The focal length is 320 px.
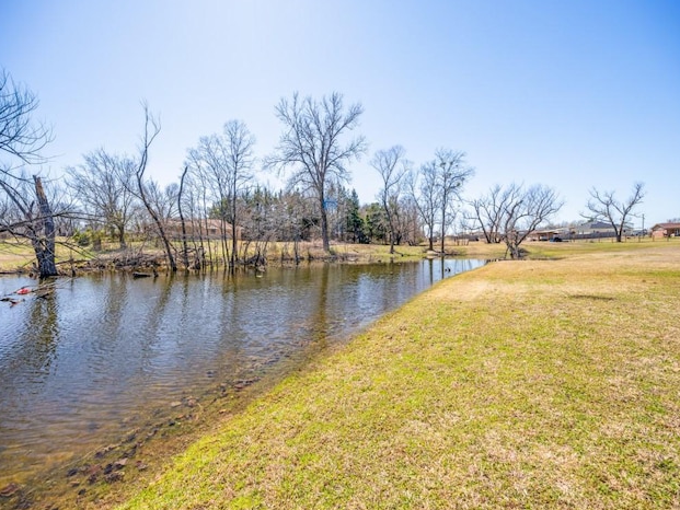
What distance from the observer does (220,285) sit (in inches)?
780

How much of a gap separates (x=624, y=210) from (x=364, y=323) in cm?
7513

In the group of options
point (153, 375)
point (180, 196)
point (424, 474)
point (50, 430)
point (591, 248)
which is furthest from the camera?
point (591, 248)

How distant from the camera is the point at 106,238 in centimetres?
3461

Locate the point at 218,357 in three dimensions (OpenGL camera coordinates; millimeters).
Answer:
(-2994, -2522, -7948)

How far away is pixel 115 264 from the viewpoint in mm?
25346

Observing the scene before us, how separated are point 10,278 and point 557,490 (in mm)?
30207

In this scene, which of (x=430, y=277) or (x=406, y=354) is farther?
(x=430, y=277)

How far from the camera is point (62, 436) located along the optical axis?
4.88 metres

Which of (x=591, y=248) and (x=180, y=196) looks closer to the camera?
(x=180, y=196)

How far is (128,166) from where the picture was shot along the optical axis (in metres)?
39.0

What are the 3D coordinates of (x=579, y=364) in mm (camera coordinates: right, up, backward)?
(3804, -1746, -5130)

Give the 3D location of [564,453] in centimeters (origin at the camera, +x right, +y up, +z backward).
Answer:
(221, -196, -319)

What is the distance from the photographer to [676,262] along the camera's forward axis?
1752 cm

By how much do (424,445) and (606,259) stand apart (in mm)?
25758

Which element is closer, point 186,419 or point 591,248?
point 186,419

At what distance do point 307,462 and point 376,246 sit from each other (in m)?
44.7

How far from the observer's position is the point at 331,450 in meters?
3.53

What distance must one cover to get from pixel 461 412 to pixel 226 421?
3431 millimetres

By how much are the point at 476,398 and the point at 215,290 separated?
1606cm

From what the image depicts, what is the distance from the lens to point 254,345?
8762 mm

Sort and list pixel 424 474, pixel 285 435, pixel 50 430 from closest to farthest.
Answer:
pixel 424 474 → pixel 285 435 → pixel 50 430

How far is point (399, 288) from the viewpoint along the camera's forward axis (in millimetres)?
17950
